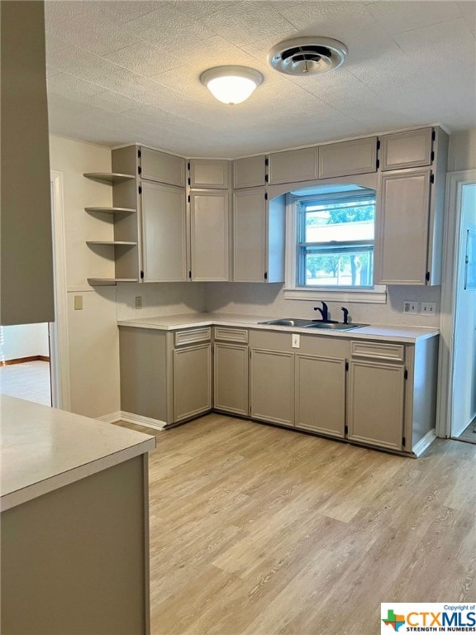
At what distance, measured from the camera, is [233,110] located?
3090mm

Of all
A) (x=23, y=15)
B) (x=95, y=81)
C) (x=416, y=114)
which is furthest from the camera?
(x=416, y=114)

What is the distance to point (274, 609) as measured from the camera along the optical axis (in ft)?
6.23

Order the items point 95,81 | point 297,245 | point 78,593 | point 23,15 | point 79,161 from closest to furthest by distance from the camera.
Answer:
point 23,15, point 78,593, point 95,81, point 79,161, point 297,245

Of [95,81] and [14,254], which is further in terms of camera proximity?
[95,81]

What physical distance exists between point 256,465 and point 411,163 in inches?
101

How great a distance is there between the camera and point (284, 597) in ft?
6.47

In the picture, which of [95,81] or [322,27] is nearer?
[322,27]

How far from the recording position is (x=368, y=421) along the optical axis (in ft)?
11.7

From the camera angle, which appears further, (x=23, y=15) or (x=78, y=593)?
(x=78, y=593)

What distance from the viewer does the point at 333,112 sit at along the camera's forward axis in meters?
3.14

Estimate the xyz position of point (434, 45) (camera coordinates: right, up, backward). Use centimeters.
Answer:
(96, 133, -222)

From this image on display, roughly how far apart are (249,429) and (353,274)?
1733mm

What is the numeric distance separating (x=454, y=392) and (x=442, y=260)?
3.71 feet

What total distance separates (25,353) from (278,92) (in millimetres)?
6590

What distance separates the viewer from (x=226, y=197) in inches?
177

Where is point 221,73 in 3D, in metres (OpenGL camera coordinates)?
(-0.09, 1.32, -2.46)

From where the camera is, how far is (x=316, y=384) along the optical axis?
12.5ft

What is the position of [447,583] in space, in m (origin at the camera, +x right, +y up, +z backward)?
(0.94, -1.19, -2.04)

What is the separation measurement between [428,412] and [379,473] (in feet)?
2.78

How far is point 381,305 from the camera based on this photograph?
4.04 metres

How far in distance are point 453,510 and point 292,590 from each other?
1.22 metres

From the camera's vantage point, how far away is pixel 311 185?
400cm
